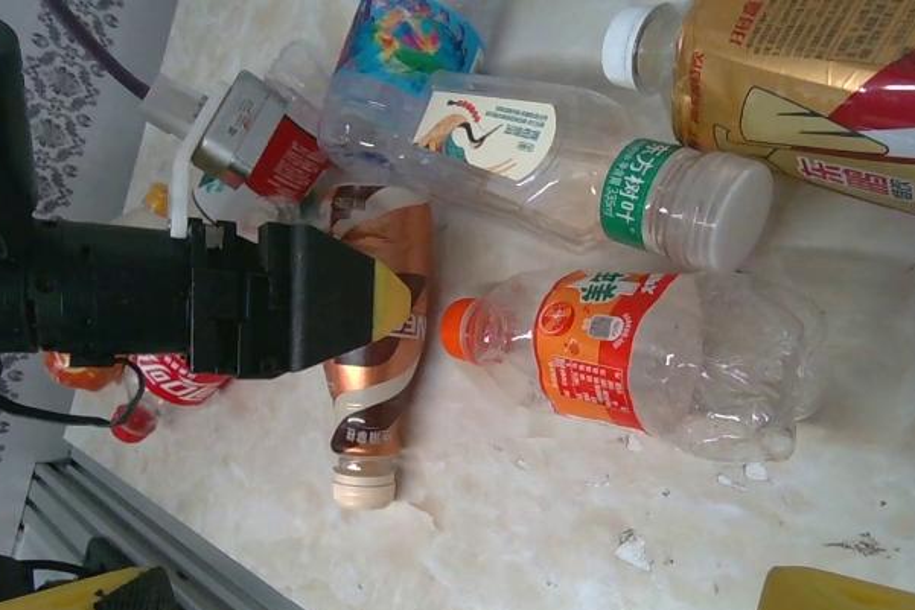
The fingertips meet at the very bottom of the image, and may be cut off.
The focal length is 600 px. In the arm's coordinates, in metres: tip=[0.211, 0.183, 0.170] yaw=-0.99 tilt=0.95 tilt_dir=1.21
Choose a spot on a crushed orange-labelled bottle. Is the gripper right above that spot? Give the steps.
Crushed orange-labelled bottle: pixel (631, 365)
Going straight down, the gripper lands at: (747, 557)
Gap right in the picture ≈ -0.013 m
Gap up in the picture ≈ 0.061 m
Picture right, in the arm's axes = (cos(yaw), sin(yaw)) = (cos(-0.99), sin(-0.99)) = (0.549, -0.836)
Picture up, in the arm's axes = (-sin(yaw), cos(yaw)) = (0.836, 0.549)
Move = gap right · picture right + gap up · picture up = -0.013 · (0.549, -0.836) + 0.061 · (0.836, 0.549) = (0.044, 0.044) m
Target = tip + move = (0.211, 0.183) + (0.044, 0.044) = (0.255, 0.227) m
Length of the move = √(0.044² + 0.044²) = 0.062 m
Lined up (within 0.02 m)? 0.062 ≥ 0.02, so no
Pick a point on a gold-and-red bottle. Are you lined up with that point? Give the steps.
Gold-and-red bottle: pixel (813, 76)
Going straight down, the gripper lands at: (747, 557)
Gap right in the picture ≈ 0.051 m
Gap up in the picture ≈ 0.134 m
Picture right, in the arm's axes = (cos(yaw), sin(yaw)) = (cos(-0.99), sin(-0.99)) = (0.549, -0.836)
Picture up, in the arm's axes = (-sin(yaw), cos(yaw)) = (0.836, 0.549)
Move = gap right · picture right + gap up · picture up = 0.051 · (0.549, -0.836) + 0.134 · (0.836, 0.549) = (0.140, 0.031) m
Target = tip + move = (0.211, 0.183) + (0.140, 0.031) = (0.351, 0.214) m
Length of the move = √(0.140² + 0.031²) = 0.143 m
Lined up (within 0.02 m)? 0.143 ≥ 0.02, so no
